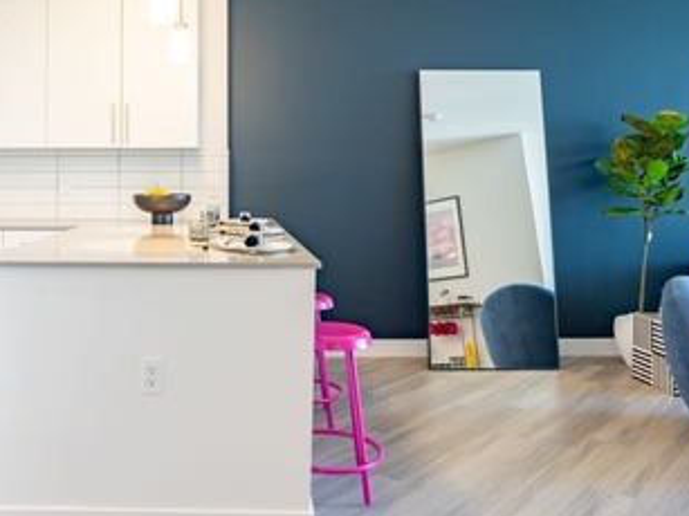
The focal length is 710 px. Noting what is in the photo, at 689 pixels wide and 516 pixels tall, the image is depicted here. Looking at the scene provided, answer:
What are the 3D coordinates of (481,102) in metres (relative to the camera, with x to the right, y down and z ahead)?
(0.87, -1.03, 4.77)

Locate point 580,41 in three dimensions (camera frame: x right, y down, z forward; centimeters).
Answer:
(152, -144, 489)

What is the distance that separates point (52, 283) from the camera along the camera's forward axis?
2149 mm

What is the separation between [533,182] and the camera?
4.81 metres

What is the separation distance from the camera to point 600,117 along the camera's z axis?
495cm

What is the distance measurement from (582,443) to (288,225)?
83.6 inches

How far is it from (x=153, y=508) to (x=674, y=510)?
1831mm

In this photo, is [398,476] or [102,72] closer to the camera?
[398,476]

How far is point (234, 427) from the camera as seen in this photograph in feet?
7.43

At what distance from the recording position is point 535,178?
190 inches

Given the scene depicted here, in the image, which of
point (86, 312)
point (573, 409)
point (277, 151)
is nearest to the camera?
point (86, 312)

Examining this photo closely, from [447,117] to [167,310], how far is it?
3.01m

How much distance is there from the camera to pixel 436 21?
474cm

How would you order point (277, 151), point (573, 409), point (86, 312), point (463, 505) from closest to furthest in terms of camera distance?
1. point (86, 312)
2. point (463, 505)
3. point (573, 409)
4. point (277, 151)

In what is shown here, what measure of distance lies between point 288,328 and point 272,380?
17cm

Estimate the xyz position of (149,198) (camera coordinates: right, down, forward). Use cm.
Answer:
(-95, -29, 335)

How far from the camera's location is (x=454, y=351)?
4.65 metres

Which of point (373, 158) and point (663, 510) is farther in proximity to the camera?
point (373, 158)

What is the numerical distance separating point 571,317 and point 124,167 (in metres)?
3.10

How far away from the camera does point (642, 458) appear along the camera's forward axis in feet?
10.9

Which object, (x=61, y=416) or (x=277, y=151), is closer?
(x=61, y=416)

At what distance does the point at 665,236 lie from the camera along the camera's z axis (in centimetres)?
508
